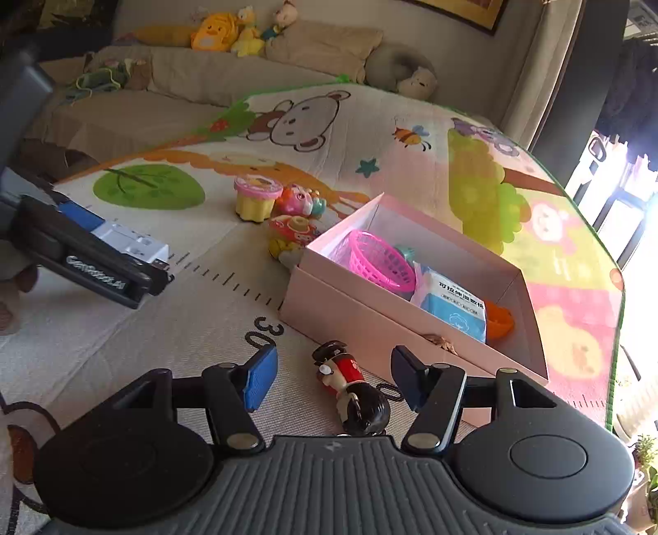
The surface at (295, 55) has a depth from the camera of 1.06 metres.
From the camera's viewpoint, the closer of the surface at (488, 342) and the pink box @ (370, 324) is the pink box @ (370, 324).
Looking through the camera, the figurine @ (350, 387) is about 0.16 metres away.
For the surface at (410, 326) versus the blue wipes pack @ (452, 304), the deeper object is the blue wipes pack @ (452, 304).
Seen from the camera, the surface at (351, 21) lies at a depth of 1.08 metres.
